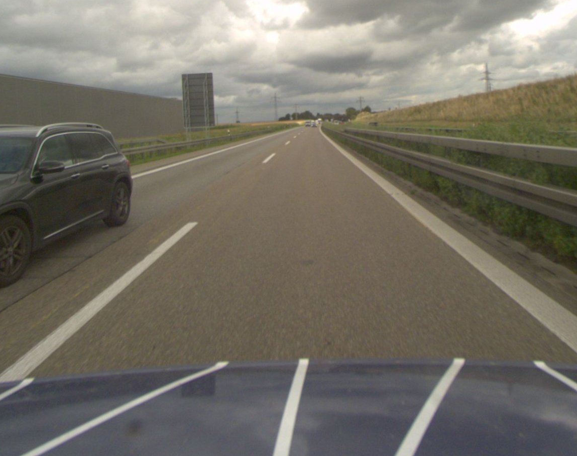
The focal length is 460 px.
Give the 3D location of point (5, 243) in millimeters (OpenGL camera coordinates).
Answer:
(-2856, -124, -4891)

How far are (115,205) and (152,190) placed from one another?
526 centimetres

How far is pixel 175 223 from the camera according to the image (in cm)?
831

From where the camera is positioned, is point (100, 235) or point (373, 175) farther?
point (373, 175)

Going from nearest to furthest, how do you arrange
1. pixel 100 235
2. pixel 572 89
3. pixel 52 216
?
pixel 52 216 → pixel 100 235 → pixel 572 89

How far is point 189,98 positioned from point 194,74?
103 inches

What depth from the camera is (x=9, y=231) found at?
4.89 m

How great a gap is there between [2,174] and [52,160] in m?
0.92

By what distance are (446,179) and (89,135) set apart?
6174 millimetres

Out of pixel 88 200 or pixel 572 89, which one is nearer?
pixel 88 200

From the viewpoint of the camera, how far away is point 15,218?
198 inches

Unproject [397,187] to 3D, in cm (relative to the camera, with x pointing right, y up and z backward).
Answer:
(269, 100, -1124)

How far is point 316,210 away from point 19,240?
5.13 metres

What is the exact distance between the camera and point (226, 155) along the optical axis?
990 inches

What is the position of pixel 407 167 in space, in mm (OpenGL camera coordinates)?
(3104, 1586, -11767)

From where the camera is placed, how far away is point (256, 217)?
27.9 feet

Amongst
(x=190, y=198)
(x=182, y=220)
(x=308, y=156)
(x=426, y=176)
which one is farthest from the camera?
(x=308, y=156)

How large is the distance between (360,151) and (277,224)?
53.2ft

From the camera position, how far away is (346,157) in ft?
68.0

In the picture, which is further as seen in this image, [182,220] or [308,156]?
[308,156]

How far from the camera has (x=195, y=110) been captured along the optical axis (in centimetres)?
4857

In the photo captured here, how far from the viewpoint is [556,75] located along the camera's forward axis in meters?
50.9

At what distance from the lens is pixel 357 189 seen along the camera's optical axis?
1129 cm
